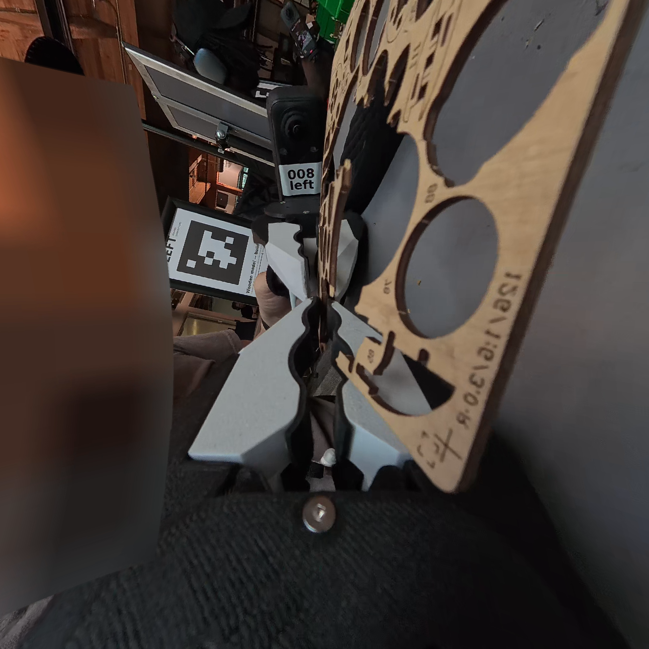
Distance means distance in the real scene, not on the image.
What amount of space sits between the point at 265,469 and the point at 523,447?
0.221ft

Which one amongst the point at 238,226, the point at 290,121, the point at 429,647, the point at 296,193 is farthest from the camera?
the point at 238,226

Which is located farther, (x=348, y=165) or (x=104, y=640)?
(x=348, y=165)

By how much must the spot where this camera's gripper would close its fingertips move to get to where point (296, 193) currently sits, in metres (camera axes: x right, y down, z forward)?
(-0.025, -0.114, 0.111)

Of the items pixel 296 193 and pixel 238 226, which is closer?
pixel 296 193

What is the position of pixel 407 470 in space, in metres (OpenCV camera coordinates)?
(0.019, 0.033, 0.062)

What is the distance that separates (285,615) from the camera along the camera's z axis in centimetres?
3.9

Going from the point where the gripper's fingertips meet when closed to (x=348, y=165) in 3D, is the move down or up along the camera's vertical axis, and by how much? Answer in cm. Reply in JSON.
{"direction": "up", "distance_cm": 4.7}

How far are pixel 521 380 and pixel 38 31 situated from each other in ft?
14.927

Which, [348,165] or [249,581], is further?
[348,165]

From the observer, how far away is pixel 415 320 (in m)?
0.132

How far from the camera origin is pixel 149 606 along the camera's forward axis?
1.58 inches

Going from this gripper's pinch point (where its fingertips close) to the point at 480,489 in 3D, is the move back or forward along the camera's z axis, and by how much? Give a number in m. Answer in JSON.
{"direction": "back", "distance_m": 0.096}

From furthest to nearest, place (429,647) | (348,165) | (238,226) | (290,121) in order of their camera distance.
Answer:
(238,226) > (290,121) > (348,165) > (429,647)

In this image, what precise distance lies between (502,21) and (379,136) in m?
0.092

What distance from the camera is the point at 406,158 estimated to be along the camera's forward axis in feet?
0.599

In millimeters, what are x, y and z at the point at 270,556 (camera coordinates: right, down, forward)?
(-9, 38, 45)

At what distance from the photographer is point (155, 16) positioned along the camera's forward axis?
360.2 cm

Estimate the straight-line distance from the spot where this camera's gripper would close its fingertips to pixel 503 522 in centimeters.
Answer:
11.9

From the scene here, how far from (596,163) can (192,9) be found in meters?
1.771

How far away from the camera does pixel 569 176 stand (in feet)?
0.110

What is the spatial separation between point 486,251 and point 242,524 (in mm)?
108

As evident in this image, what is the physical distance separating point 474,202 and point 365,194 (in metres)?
0.138

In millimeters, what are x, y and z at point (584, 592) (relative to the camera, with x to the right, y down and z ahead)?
(42, 43, 44)

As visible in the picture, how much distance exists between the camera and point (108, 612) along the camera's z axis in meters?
0.040

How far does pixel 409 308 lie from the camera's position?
140 mm

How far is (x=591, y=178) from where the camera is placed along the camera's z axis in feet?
0.229
